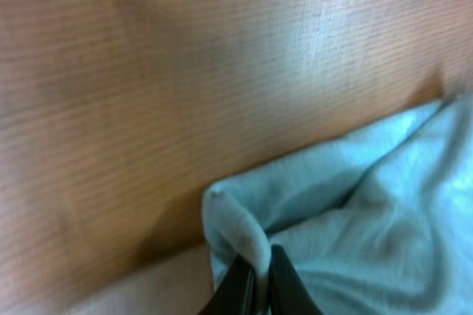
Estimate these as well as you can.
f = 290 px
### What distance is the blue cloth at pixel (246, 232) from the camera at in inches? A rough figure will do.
3

